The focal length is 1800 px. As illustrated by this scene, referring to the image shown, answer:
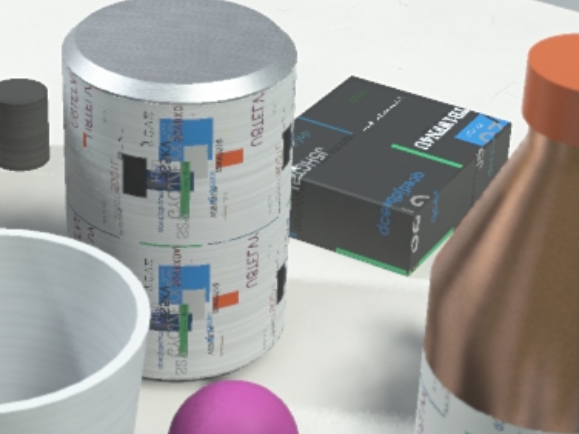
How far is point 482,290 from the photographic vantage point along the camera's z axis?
39.3 centimetres

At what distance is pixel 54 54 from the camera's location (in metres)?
0.805

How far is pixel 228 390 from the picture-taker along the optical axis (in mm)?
527

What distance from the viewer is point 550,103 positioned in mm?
376

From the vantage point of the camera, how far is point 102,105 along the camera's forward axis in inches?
21.56

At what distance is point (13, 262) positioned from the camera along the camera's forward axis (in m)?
0.473

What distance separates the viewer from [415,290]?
2.136ft

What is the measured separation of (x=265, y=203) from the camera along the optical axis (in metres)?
0.573

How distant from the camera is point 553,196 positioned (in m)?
0.384
